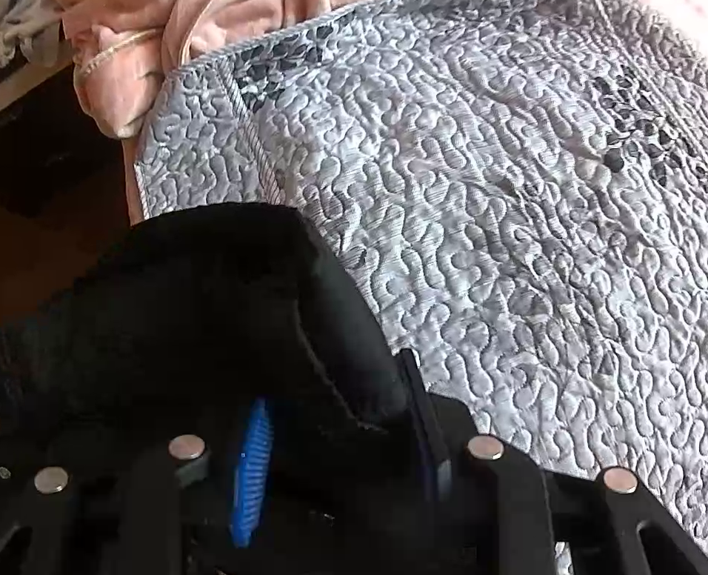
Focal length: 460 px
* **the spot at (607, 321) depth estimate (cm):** 36
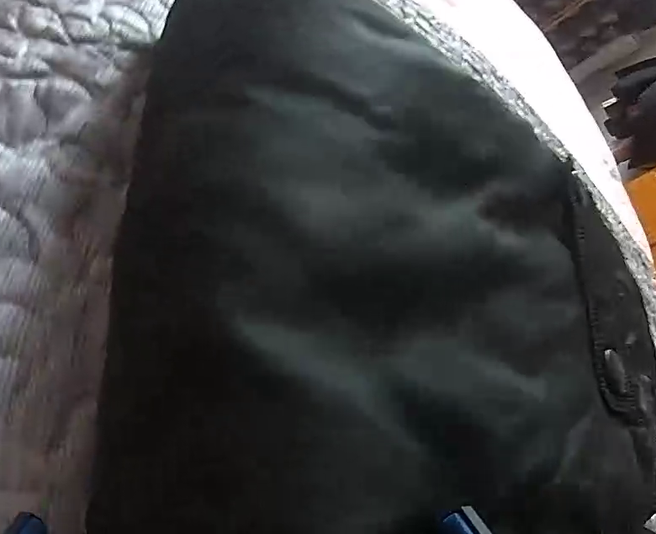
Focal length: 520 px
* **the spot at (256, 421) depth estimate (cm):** 9
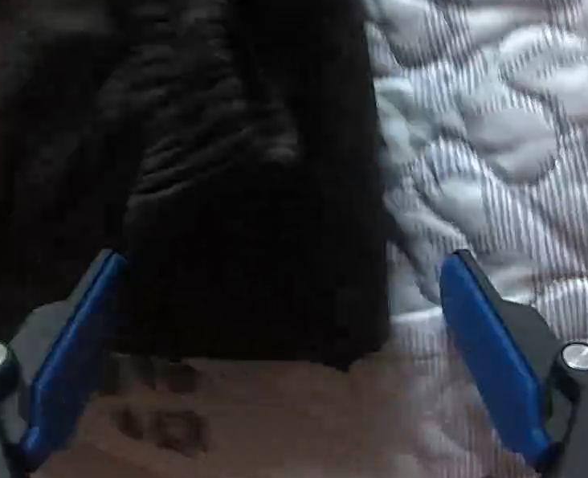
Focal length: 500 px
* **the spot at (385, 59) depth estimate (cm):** 13
